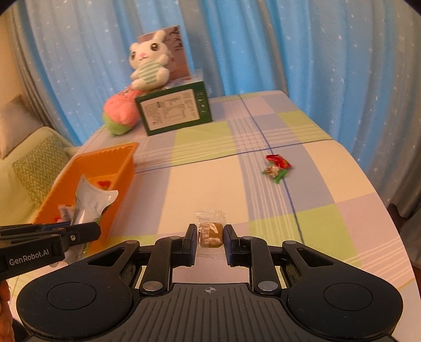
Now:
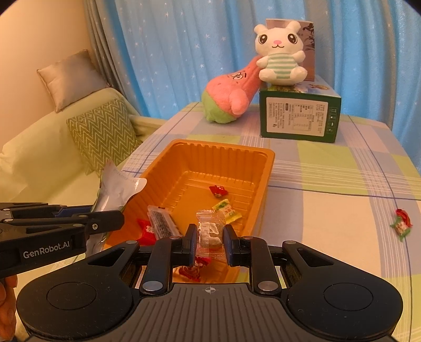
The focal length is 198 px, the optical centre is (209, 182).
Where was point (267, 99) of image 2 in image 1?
[142, 103]
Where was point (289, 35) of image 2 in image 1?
[152, 45]
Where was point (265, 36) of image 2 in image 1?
[134, 52]
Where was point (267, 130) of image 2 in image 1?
[150, 129]
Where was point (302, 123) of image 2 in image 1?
[176, 113]
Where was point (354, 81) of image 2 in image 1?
[243, 62]
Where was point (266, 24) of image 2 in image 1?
[139, 41]
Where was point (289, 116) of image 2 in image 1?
[163, 111]
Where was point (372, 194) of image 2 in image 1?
[241, 151]
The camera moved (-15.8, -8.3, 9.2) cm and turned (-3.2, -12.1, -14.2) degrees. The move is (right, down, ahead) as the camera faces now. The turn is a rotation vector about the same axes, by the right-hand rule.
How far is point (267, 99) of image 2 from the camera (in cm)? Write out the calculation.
In image 1: (142, 103)
Lens distortion: too large to triangulate
Estimated depth ≈ 42.4 cm
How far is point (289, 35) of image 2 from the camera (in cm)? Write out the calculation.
In image 1: (152, 45)
Lens distortion: too large to triangulate
Estimated depth ≈ 34.7 cm
